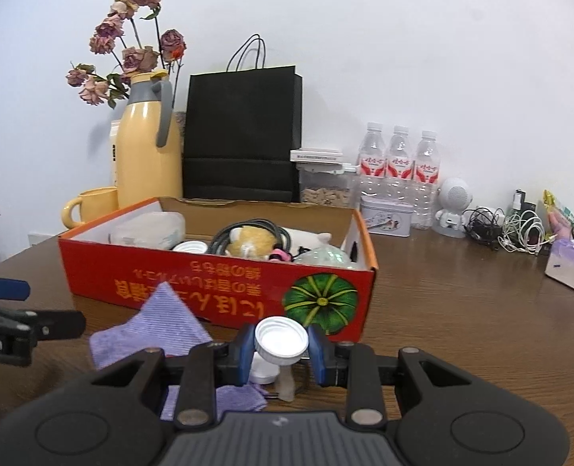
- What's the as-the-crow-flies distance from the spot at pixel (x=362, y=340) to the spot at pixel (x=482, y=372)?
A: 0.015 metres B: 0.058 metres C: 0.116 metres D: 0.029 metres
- C
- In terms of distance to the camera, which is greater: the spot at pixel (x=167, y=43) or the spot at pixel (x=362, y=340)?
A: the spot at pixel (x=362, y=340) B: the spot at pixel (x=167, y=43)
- B
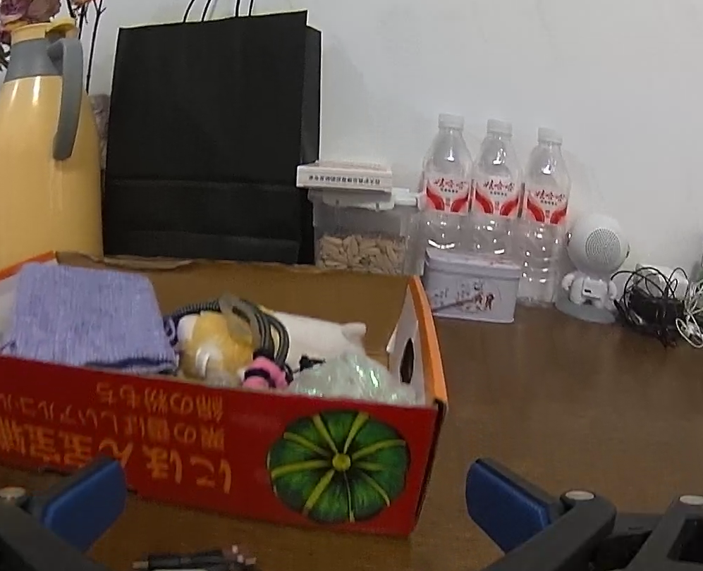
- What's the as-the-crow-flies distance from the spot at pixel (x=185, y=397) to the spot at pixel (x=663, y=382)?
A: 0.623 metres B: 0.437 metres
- B
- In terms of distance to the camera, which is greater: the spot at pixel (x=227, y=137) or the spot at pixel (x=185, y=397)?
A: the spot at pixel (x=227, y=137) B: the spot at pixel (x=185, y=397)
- A
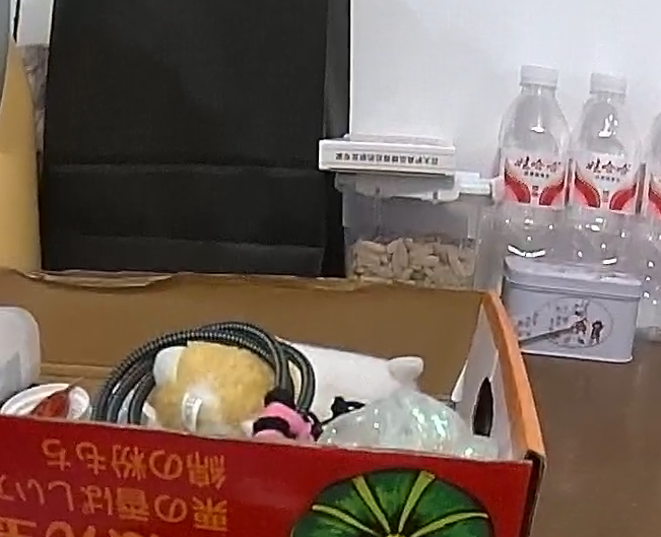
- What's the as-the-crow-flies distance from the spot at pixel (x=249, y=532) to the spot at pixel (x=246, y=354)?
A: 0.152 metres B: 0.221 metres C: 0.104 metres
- C
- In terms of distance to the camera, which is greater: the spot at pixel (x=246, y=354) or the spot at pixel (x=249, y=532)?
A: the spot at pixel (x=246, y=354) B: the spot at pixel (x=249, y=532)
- A
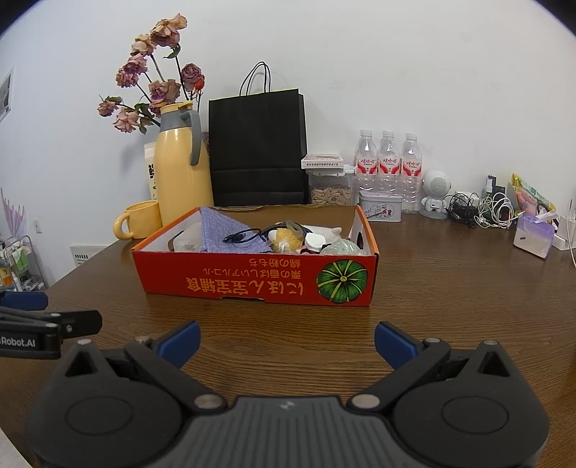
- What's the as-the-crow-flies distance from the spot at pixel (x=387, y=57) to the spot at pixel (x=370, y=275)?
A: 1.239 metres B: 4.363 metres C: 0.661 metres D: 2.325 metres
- C
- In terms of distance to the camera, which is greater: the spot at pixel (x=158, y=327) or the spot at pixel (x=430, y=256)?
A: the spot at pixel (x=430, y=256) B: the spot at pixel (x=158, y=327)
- A
